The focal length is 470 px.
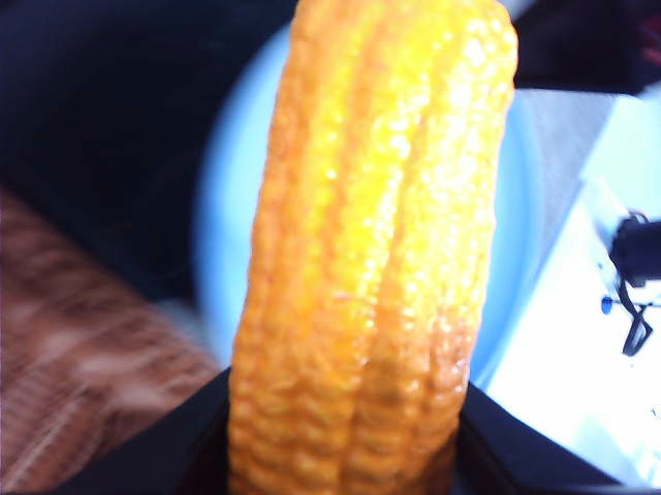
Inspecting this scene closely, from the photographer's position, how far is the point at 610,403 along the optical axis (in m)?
0.434

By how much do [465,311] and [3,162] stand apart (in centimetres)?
22.5

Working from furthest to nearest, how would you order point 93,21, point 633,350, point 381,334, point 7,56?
point 633,350 > point 93,21 > point 7,56 > point 381,334

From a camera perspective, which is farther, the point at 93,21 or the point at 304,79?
the point at 93,21

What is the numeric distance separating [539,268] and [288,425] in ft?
1.232

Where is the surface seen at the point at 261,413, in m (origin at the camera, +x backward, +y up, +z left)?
(-0.076, -0.027, 0.012)

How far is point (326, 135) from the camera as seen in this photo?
0.075m

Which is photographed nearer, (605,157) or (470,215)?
(470,215)

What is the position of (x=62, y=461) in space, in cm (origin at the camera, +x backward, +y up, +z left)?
(-21.0, -9.6, 12.4)

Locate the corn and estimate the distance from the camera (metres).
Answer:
(372,257), 0.072 metres

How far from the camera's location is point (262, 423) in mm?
76

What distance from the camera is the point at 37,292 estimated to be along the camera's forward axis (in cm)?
17.6

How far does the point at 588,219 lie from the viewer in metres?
0.445

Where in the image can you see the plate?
[222, 237]

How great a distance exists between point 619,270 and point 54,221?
0.472 metres

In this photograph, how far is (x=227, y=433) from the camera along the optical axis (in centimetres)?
9.3

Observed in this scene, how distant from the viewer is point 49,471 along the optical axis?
0.207 meters

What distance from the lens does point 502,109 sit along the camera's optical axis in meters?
0.081

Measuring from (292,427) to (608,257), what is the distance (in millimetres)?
466
